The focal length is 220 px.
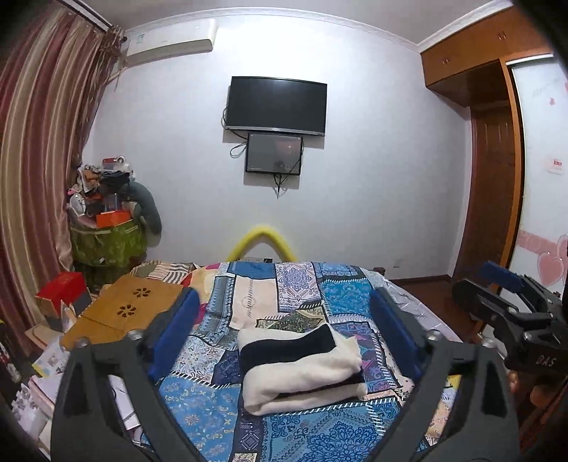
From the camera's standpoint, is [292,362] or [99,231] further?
[99,231]

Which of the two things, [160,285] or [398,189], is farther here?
[398,189]

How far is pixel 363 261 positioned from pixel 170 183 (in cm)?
176.0

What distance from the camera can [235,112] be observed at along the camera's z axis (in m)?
1.387

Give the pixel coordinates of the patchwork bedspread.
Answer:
[302, 437]

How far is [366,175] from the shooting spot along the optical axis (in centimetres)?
166.3

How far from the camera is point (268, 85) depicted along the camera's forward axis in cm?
135.2

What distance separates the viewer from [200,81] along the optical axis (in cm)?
135.3

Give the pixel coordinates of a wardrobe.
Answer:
(493,199)

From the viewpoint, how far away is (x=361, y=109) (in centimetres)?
152.2

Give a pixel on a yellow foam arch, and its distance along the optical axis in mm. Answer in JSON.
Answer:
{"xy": [263, 238], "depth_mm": 1688}

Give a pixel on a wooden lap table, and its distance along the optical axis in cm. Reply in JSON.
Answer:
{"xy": [131, 306], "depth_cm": 62.3}

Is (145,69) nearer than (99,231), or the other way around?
(99,231)

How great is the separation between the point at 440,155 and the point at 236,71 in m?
2.027

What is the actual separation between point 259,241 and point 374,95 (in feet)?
5.197

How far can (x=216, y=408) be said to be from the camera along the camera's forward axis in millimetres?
302

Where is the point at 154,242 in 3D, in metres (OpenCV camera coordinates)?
(-1.105, 0.107, 1.616)

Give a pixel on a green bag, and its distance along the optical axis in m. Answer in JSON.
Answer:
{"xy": [107, 242], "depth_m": 1.114}

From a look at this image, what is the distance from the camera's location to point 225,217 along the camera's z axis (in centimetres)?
163.6

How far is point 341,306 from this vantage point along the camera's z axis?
676mm

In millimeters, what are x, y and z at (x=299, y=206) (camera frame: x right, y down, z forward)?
(115, -178, 1671)

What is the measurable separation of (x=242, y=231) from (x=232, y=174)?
44.3 centimetres
